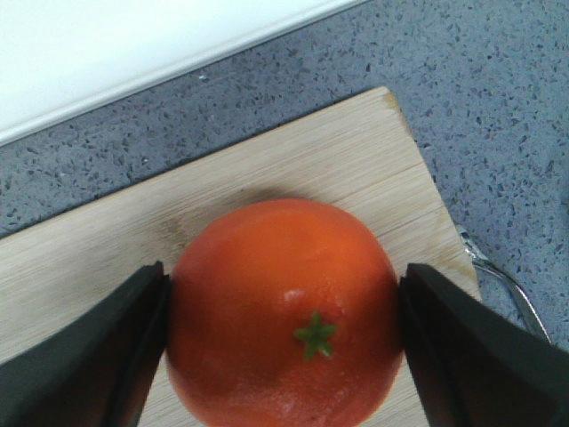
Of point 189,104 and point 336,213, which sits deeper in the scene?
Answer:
Point 189,104.
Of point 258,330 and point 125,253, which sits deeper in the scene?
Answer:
Point 125,253.
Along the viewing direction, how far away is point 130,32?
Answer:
Approximately 6.9 inches.
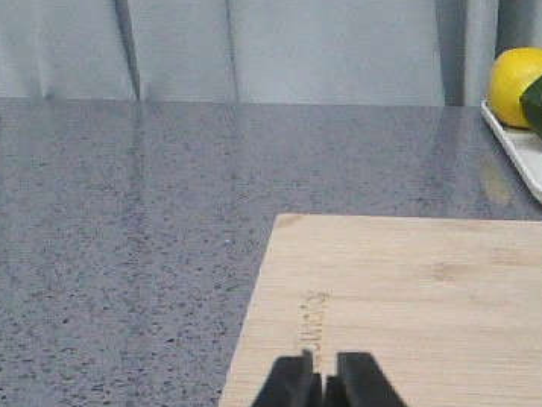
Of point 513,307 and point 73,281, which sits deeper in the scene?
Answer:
Point 73,281.
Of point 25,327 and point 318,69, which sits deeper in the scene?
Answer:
Point 318,69.
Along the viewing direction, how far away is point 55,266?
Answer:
Approximately 14.5 inches.
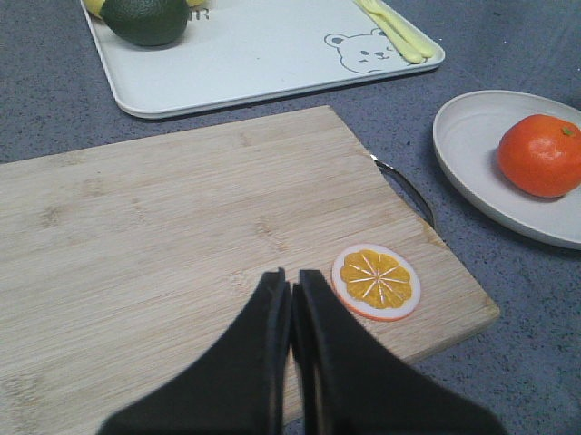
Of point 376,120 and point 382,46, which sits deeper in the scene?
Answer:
Point 382,46.
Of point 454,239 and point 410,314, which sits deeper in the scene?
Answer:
Point 454,239.
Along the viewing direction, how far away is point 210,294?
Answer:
Approximately 10.9 inches.
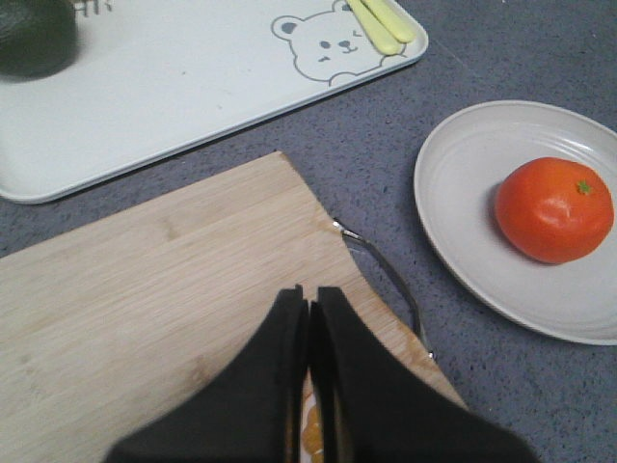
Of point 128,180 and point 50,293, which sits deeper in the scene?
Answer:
Point 128,180.
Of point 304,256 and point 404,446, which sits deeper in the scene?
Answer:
Point 304,256.
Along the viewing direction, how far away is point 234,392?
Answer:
Approximately 2.9 inches.
